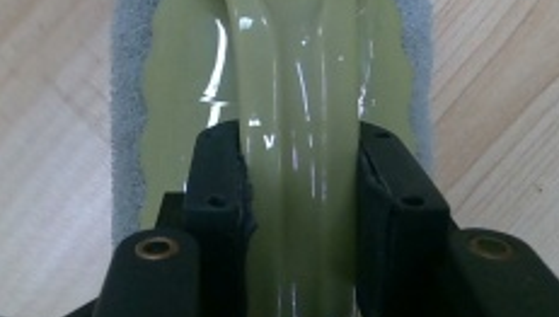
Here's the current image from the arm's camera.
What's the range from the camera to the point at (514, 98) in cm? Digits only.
17.3
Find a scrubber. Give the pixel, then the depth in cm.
(269, 25), 8.9cm
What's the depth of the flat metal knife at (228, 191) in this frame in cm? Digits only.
not in this picture
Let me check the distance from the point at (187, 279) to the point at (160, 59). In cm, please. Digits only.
5.8
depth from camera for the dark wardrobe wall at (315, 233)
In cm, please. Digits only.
dark wardrobe wall not found
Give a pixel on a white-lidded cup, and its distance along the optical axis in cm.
no white-lidded cup in view
